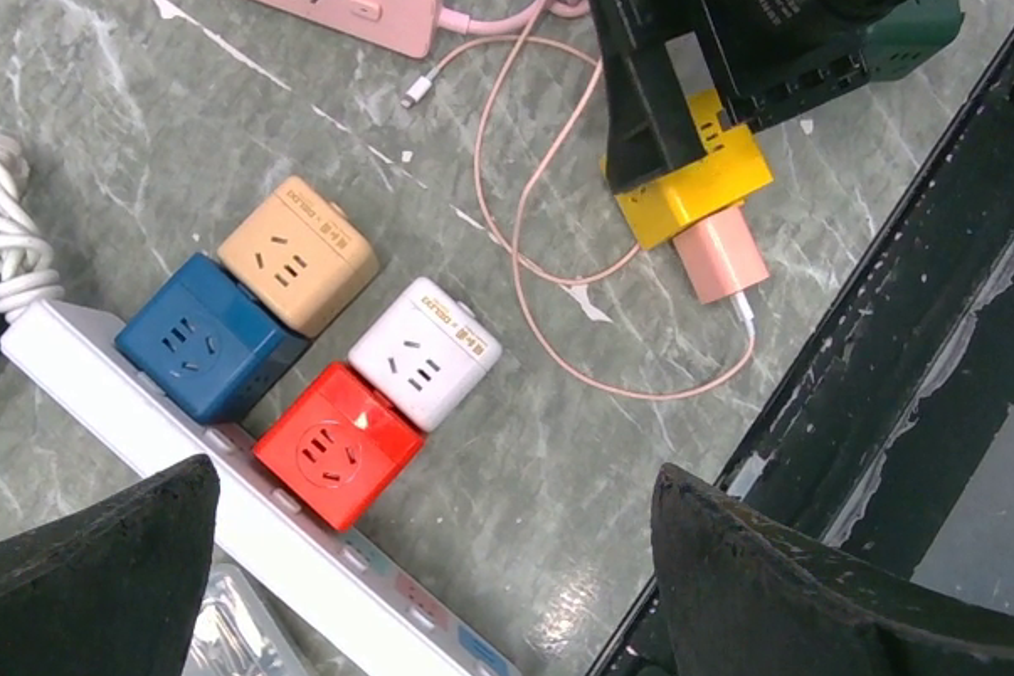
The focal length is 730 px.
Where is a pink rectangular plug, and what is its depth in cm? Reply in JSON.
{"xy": [715, 246], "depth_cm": 37.9}
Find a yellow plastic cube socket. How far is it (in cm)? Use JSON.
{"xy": [720, 179], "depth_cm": 36.7}
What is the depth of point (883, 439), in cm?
42.5
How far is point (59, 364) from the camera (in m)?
0.319
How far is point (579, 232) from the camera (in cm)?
42.4
